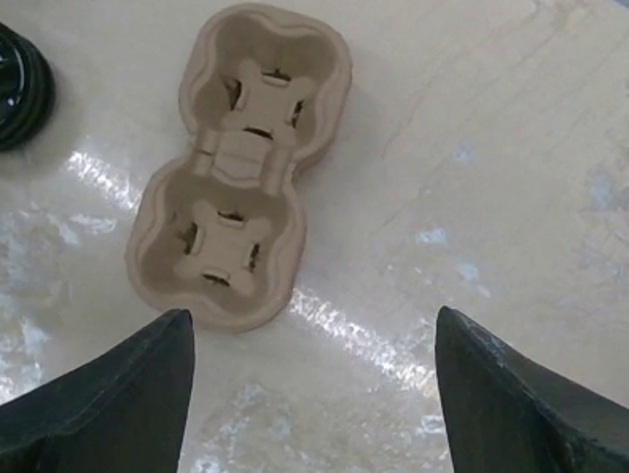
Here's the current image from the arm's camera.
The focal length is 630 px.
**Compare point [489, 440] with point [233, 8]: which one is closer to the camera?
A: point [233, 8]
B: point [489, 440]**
B

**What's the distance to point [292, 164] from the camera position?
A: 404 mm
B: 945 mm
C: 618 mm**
A

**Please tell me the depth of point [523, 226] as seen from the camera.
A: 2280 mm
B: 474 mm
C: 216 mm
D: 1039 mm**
B

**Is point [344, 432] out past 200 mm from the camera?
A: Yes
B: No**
A

